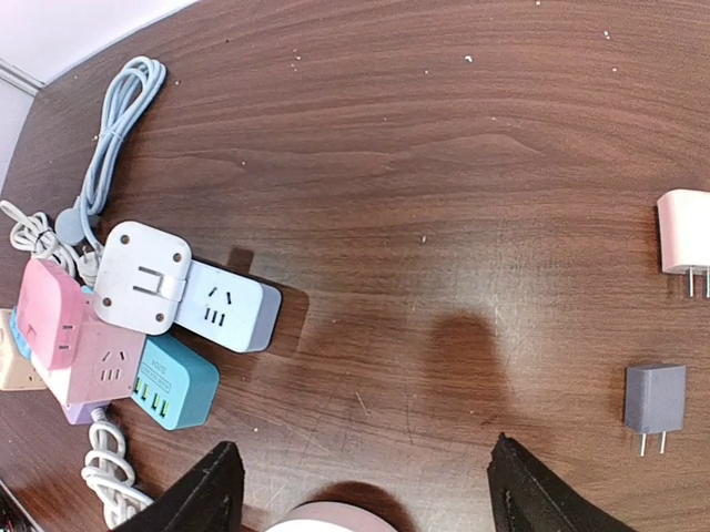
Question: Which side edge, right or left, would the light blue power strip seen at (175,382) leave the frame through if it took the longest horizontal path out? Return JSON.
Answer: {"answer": "right"}

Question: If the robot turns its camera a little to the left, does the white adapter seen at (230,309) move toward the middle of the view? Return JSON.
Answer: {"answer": "yes"}

